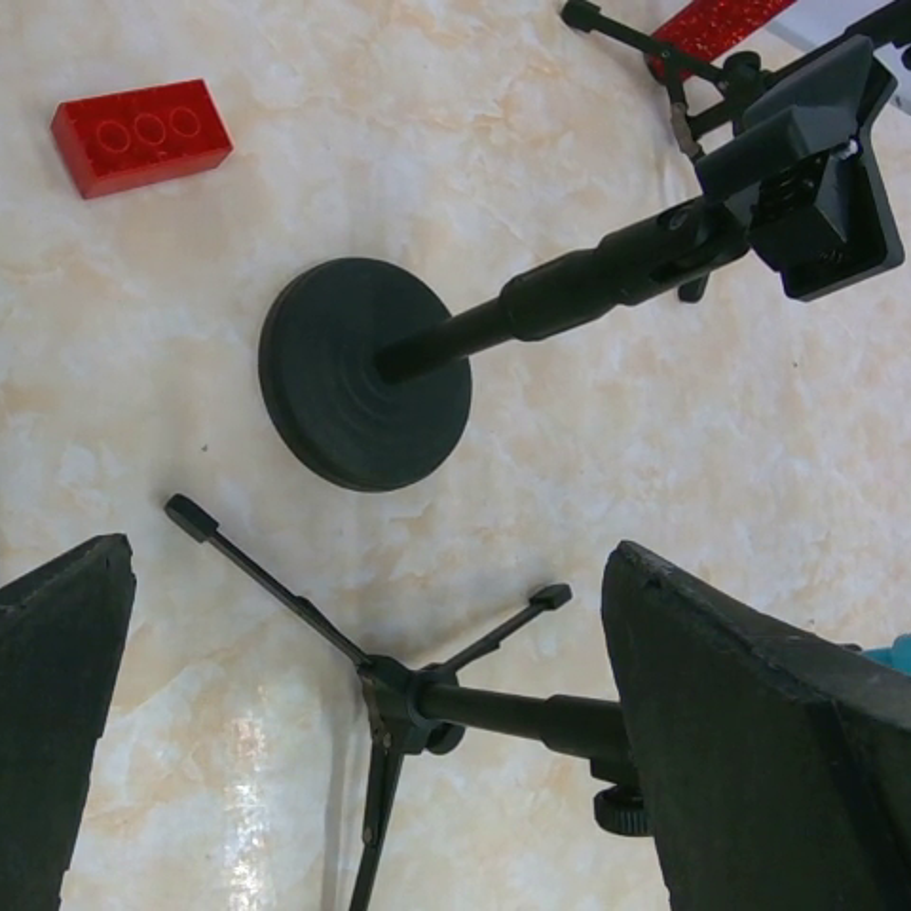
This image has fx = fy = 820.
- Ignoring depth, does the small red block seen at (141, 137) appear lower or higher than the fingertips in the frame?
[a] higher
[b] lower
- a
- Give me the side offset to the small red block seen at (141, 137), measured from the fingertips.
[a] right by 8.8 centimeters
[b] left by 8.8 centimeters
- b
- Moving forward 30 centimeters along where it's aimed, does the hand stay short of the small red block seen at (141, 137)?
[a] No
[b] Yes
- a
